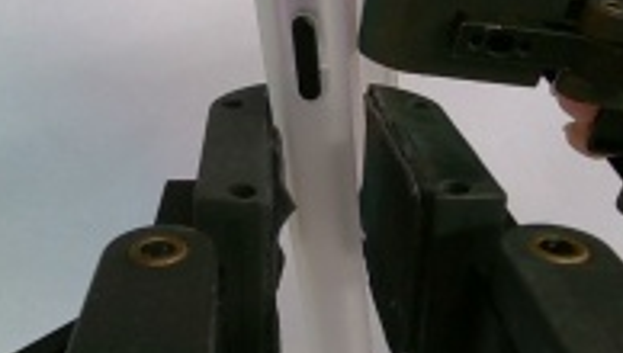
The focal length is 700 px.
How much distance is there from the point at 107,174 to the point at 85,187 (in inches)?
0.40

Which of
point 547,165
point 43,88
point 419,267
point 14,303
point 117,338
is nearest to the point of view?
point 117,338

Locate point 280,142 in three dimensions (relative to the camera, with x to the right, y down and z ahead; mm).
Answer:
(-5, -5, 103)

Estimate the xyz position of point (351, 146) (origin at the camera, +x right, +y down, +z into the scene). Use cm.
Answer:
(0.6, -0.5, 10.5)

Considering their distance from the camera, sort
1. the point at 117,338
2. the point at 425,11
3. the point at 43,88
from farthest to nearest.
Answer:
1. the point at 43,88
2. the point at 425,11
3. the point at 117,338

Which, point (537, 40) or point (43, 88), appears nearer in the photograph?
point (537, 40)

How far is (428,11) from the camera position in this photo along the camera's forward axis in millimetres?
149

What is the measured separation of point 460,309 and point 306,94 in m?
0.037

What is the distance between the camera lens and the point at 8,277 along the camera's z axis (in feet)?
0.634

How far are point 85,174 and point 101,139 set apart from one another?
16 mm

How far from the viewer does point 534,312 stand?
6.6 centimetres

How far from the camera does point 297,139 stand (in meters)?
0.103

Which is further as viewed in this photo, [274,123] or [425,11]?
[425,11]

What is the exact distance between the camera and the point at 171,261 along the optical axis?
7.1 cm

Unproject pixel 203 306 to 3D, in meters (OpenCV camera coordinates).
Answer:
(-0.010, 0.012, 0.064)

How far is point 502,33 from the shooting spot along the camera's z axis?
153 millimetres

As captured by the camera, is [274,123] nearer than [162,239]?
No

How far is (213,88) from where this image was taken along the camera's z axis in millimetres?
285

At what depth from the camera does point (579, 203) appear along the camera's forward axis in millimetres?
463

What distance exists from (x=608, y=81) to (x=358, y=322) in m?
0.080

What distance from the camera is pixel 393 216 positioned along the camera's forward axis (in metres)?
0.091

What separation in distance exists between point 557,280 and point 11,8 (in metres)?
0.219
